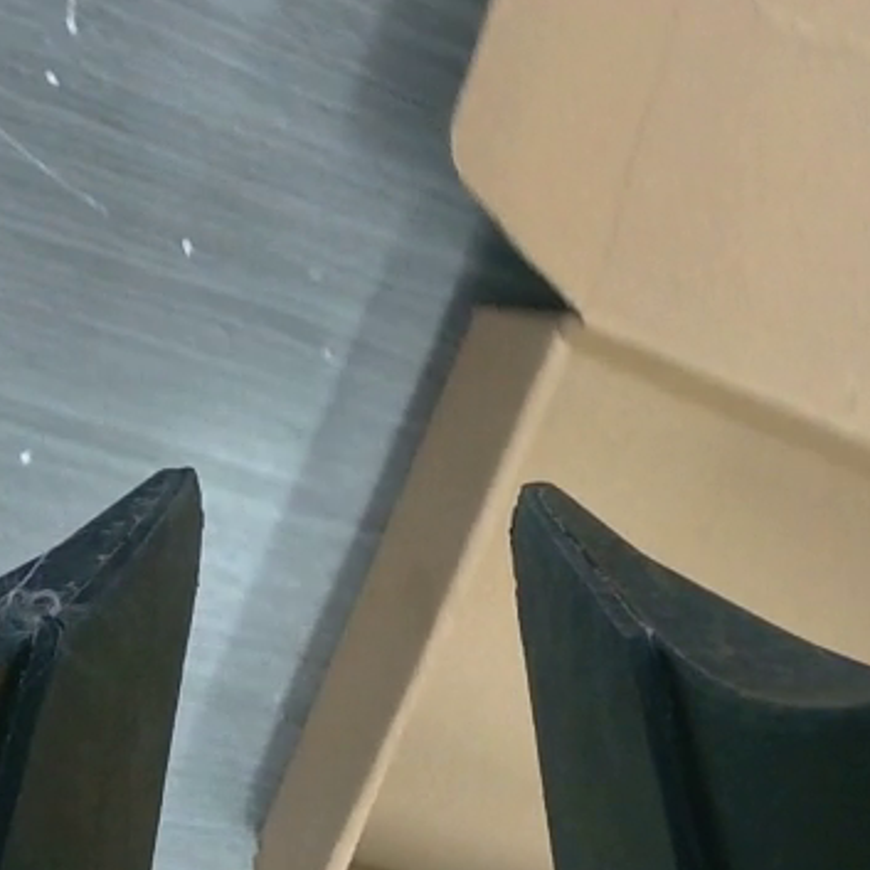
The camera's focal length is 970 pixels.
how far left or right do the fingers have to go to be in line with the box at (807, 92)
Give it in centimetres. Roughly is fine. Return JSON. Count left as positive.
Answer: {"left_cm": -12}
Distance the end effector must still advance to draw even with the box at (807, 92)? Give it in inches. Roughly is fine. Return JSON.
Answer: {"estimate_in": 6}
